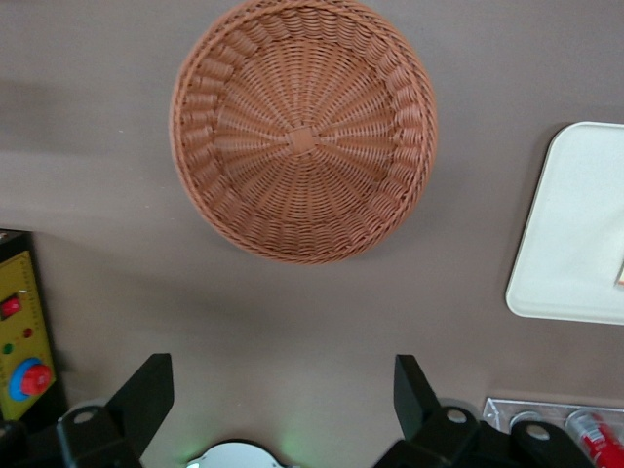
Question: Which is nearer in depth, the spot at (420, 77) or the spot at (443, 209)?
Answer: It looks like the spot at (420, 77) is nearer.

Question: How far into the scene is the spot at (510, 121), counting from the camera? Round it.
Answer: Depth: 45 cm.

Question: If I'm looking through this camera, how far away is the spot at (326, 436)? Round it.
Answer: Approximately 65 cm.

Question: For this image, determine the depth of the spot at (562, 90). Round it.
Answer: I'd say 43 cm.

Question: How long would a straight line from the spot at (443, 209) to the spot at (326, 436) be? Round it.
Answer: Roughly 43 cm in a straight line.

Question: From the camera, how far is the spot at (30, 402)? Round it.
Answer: Looks like 55 cm.

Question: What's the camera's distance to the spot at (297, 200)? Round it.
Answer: 49 cm.

